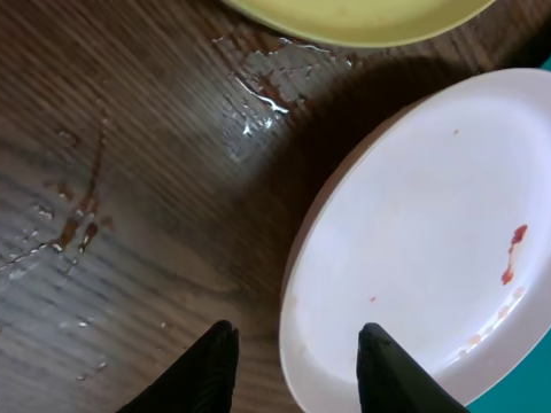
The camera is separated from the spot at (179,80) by 14.3cm.
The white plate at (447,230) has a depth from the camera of 18.3cm.
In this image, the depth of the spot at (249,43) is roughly 14.5cm.
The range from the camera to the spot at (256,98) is 15.2cm.
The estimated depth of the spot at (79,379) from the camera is 17.0cm.
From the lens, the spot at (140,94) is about 14.1cm away.
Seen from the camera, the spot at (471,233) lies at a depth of 18.7cm.
